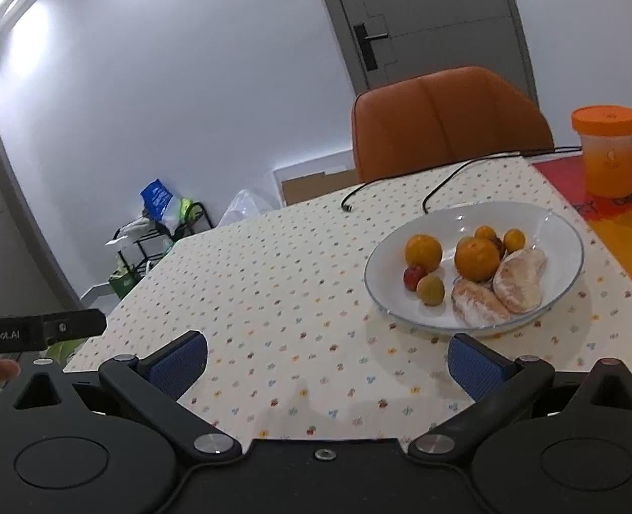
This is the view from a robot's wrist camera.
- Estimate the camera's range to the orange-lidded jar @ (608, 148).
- 34.9 cm
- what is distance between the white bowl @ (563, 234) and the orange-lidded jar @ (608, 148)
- 17.3 cm
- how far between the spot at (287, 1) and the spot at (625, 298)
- 183.1 cm
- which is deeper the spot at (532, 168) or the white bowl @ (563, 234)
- the spot at (532, 168)
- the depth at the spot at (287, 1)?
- 150.9 cm
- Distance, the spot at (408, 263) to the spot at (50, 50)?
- 266.1 cm
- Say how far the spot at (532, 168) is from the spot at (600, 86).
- 83.9 cm
